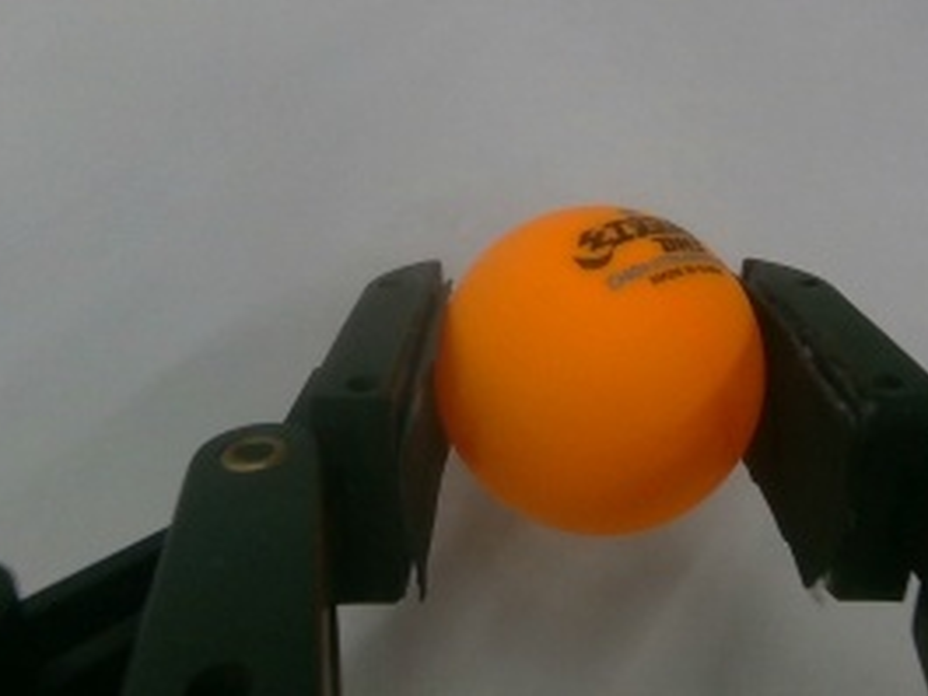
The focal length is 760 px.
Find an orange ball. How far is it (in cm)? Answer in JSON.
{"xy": [604, 354], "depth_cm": 6.7}
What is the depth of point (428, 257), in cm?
14.4
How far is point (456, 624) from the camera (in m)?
0.11
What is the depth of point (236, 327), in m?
0.13
